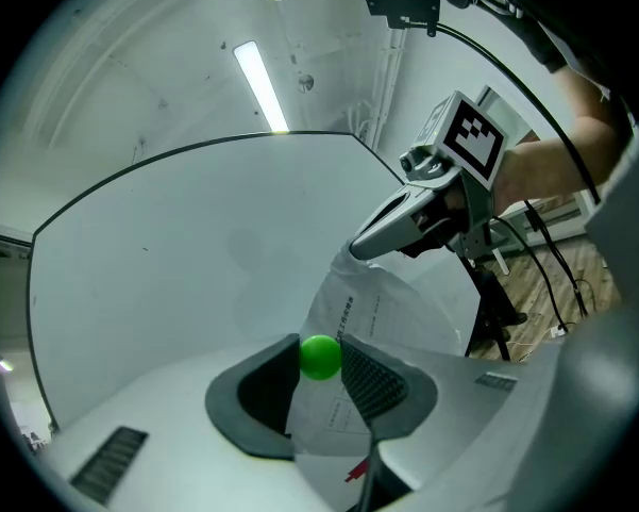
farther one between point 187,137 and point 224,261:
point 187,137
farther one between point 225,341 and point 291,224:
point 291,224
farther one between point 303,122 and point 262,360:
point 303,122
